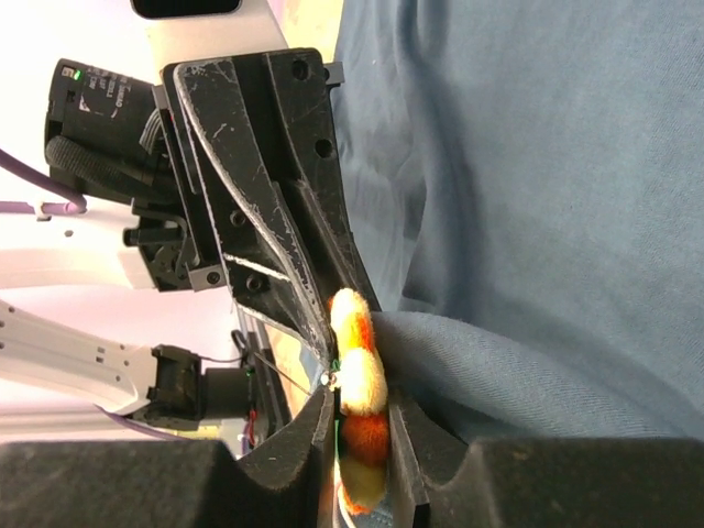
closest to cam between the point at (427, 285) and the point at (437, 383)? Answer: point at (437, 383)
Checking: how far is the point at (310, 211) from my camera right now? Give it in centimeters. Just the number. Answer: 17.6
How far is the point at (514, 157) from where the picture was taken? Give it in centimeters. Just the number. Answer: 17.9
What's the depth to the point at (591, 51)? Give it in centimeters. Just the number. Answer: 14.8
Pick the nearer of the point at (207, 88) and the point at (74, 276). Answer: point at (207, 88)
